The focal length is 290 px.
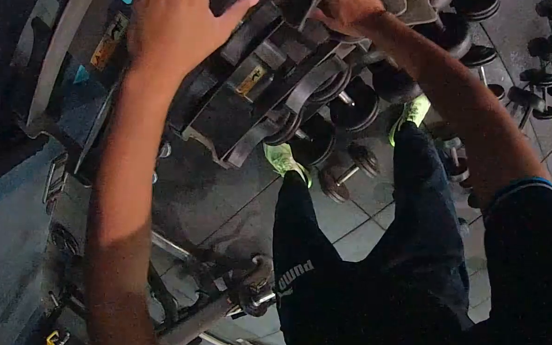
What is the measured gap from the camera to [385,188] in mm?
1342

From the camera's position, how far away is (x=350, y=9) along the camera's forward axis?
403mm

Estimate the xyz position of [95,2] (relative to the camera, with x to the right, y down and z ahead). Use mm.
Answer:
(-242, -206, 266)

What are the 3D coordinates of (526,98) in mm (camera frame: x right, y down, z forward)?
(1199, -330, 961)

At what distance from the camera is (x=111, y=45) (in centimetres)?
29.9

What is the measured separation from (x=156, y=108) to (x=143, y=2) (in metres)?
0.102

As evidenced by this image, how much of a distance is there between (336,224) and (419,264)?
35.21 inches

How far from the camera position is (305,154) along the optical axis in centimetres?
104.6

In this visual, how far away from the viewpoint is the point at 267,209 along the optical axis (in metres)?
1.467

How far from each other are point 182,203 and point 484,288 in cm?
146.1

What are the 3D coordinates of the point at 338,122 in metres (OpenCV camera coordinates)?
(0.227, -0.179, 1.017)

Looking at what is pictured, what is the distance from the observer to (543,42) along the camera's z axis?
31.97 inches

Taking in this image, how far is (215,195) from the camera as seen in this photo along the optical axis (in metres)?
1.490

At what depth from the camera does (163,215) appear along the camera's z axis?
1.612 meters

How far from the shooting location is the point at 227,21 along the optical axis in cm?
26.5
